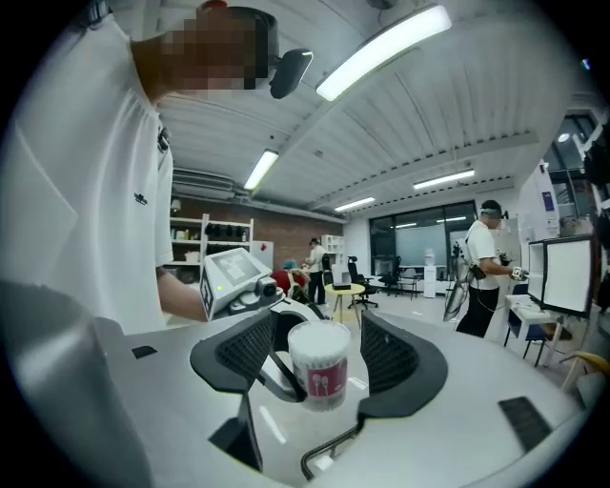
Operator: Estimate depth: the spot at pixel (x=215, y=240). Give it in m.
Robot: The spot at pixel (x=215, y=240) sits about 2.790 metres away.
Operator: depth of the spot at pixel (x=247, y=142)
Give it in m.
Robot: About 1.852 metres from the camera.
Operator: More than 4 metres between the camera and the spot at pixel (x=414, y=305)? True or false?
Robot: False
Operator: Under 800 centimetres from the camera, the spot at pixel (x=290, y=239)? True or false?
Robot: True
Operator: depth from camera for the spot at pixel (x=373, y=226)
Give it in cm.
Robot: Close to 505.8 centimetres.
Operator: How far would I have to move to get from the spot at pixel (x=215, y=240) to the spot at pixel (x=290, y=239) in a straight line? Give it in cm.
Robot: It's about 225.2 centimetres.
